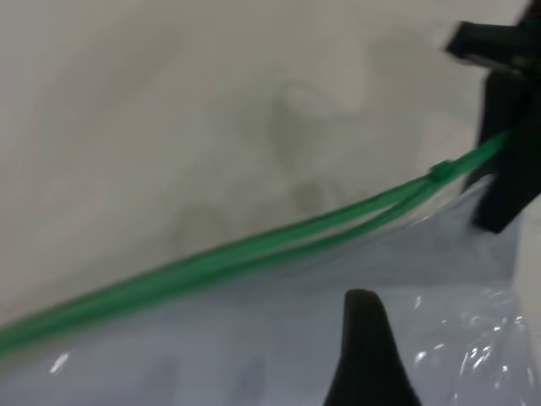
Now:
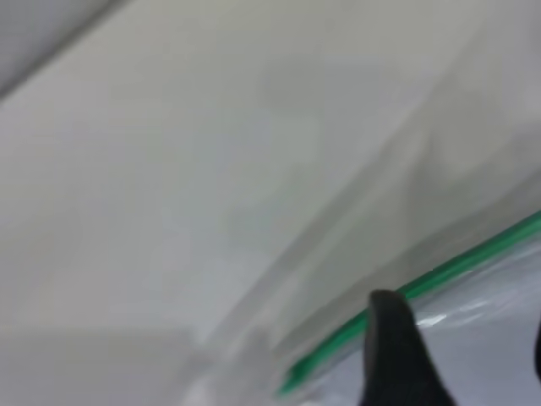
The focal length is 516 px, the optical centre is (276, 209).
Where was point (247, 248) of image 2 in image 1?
out of view
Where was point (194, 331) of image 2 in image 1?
out of view
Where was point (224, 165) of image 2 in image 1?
out of view
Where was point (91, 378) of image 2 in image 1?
out of view
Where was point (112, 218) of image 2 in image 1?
out of view
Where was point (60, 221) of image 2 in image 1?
out of view
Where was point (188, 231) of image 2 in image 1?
out of view
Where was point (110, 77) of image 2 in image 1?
out of view
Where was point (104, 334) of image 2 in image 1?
out of view
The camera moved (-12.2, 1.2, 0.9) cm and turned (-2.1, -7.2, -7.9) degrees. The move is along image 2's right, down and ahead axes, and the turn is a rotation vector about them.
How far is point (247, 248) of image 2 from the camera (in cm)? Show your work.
In image 1: out of view, so can't triangulate
Estimated depth ~ 29.1 cm
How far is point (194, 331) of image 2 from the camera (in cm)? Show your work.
In image 1: out of view, so can't triangulate
Estimated depth ~ 27.3 cm
